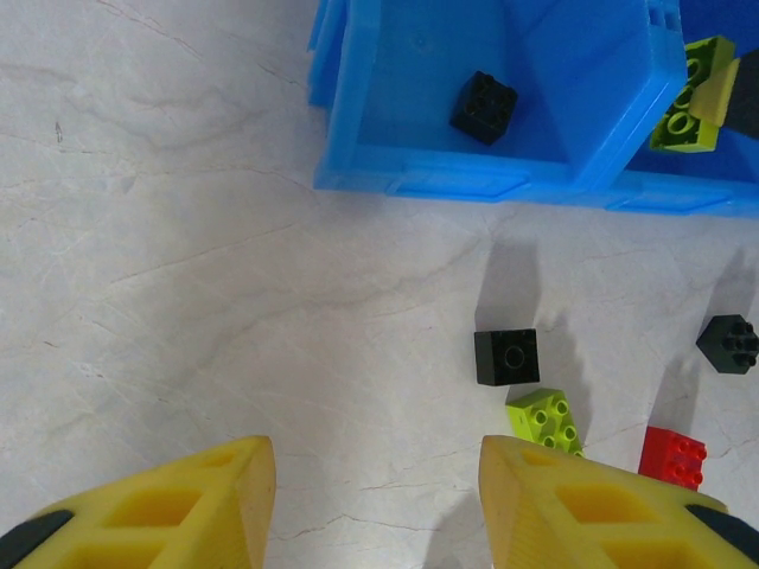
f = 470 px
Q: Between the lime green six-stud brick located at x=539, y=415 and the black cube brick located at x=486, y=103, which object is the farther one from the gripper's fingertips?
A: The black cube brick
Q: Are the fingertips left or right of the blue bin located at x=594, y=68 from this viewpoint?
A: Left
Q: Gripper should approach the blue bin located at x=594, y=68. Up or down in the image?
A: Up
